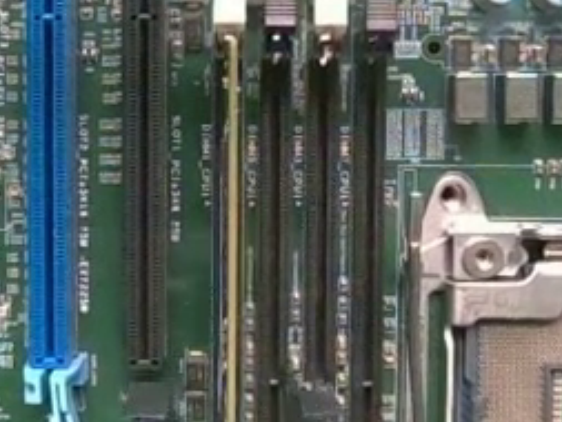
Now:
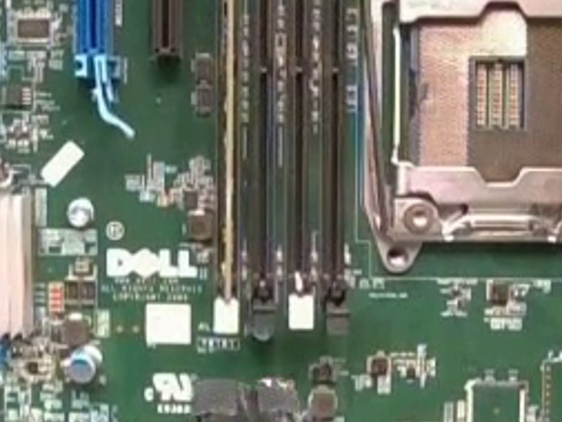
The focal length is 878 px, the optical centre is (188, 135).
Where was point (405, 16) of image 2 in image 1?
[460, 317]
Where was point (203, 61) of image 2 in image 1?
[195, 361]
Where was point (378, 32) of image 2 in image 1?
[424, 328]
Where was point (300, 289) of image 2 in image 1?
out of view
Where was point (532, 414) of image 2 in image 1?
out of view
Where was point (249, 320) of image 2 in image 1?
out of view
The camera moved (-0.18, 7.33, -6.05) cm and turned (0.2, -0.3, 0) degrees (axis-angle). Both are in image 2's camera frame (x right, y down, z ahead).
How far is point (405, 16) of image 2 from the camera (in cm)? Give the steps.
Same point in image 1: (460, 317)
Lens distortion: small
With the camera's turn undone = (460, 317) rotated by (-0.2, 0.3, 0) degrees = (465, 320)
Shift in y = 320 - 16 = 304 px
Pixels from centre = 320 - 135 = 185 px
Depth = (focal length · move down - pixels from centre · move ahead) / shift = (878 · 7.33 - 185 · (-6.05)) / 304 = (6435.74 - (-1119.25)) / 304 = 7554.99 / 304 = 24.9 cm
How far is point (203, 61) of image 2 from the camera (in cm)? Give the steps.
Same point in image 1: (195, 361)
Lens distortion: small
With the camera's turn undone = (195, 361) rotated by (-0.2, 0.3, 0) degrees = (200, 364)
Shift in y = 364 - 61 = 303 px
Pixels from centre = 364 - 135 = 229 px
Depth = (focal length · move down - pixels from centre · move ahead) / shift = (878 · 7.33 - 229 · (-6.05)) / 303 = (6435.74 - (-1385.45)) / 303 = 7821.19 / 303 = 25.8 cm
